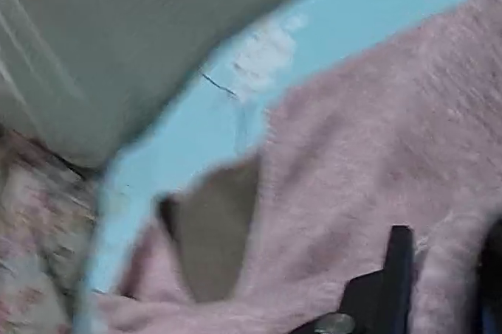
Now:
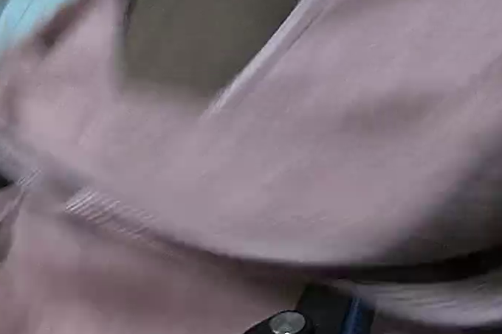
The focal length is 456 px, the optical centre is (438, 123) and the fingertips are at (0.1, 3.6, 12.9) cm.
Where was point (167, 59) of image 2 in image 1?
[211, 265]
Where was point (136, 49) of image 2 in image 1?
[189, 266]
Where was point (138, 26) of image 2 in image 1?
[186, 247]
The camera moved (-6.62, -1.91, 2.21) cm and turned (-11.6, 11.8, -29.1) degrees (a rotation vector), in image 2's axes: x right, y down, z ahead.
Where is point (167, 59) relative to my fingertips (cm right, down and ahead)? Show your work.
Match in image 1: (211, 265)
Lens distortion: too large to triangulate
Depth ~ 18.3 cm
Right of the camera ~ -12.6 cm
Down from the camera ~ -3.0 cm
Offset = (right, down, depth) - fingertips = (-12.6, -3.0, 18.3) - (0.1, 3.6, 12.9) = (-12.7, -6.6, 5.4) cm
Would closing now pinch that exact spot? no
